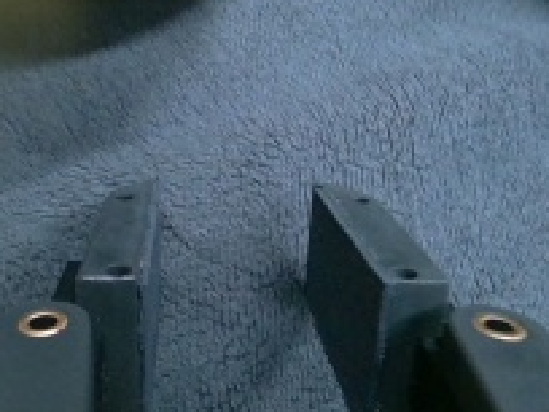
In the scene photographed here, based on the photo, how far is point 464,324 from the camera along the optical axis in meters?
0.074

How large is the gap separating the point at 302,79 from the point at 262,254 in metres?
0.057

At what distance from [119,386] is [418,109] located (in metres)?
0.111

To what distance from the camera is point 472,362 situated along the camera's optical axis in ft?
0.221

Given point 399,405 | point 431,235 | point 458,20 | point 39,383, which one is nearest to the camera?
point 39,383

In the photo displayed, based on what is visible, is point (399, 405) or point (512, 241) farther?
point (512, 241)

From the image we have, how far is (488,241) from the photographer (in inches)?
5.85

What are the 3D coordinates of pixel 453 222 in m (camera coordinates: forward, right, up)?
(0.146, 0.041, -0.004)

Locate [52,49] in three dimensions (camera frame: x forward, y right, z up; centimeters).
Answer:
(12.8, -5.1, 3.6)

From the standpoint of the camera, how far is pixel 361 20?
0.573 feet

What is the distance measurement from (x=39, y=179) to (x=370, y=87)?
0.089m

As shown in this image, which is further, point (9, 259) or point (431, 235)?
point (431, 235)

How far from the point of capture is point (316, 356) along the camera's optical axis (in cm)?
10.8

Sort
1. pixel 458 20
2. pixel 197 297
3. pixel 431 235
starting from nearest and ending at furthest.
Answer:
pixel 197 297 → pixel 431 235 → pixel 458 20

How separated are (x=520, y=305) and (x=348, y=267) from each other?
0.072 metres

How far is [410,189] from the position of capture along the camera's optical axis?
0.144 m

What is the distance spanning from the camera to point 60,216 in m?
0.101

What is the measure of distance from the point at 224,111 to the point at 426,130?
52 mm

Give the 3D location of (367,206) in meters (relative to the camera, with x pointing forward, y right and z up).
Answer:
(0.098, 0.014, 0.000)

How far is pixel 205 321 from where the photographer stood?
10.2 cm

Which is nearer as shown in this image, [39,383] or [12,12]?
[39,383]

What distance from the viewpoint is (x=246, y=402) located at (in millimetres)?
98
